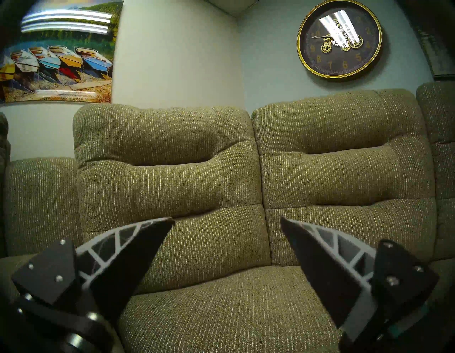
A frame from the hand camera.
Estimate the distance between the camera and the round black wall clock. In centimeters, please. 91.7 cm
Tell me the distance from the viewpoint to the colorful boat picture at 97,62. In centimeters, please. 83.7 cm
